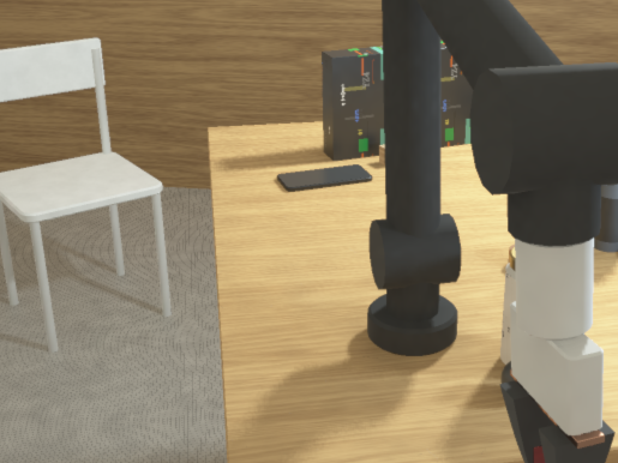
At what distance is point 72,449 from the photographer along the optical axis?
243.5cm

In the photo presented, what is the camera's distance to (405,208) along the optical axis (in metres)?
0.998

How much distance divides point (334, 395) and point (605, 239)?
1.699 ft

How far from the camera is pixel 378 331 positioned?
1047 millimetres

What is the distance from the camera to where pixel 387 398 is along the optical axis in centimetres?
96.5

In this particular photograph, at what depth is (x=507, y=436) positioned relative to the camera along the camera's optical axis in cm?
89.9

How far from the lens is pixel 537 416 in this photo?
0.688 meters

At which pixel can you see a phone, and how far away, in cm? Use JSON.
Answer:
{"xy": [324, 178], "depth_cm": 156.0}

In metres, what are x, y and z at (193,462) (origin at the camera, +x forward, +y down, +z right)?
(2.365, 0.584, -0.290)

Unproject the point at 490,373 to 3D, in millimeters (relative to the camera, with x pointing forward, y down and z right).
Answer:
(1002, 156, 199)

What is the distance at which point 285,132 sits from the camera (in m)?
1.828

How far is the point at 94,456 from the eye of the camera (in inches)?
94.61
